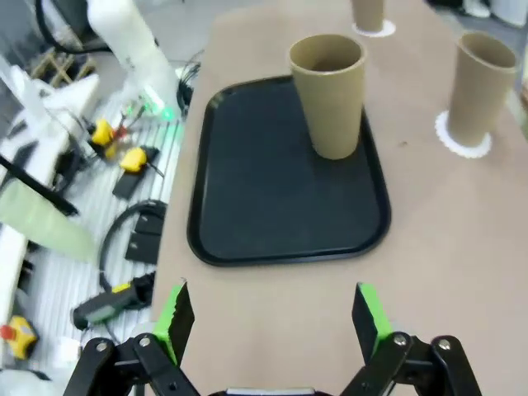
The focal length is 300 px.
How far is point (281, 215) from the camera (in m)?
0.384
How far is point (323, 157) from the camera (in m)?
0.412
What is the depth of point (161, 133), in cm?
74.1
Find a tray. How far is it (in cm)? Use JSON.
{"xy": [272, 190], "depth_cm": 40.5}
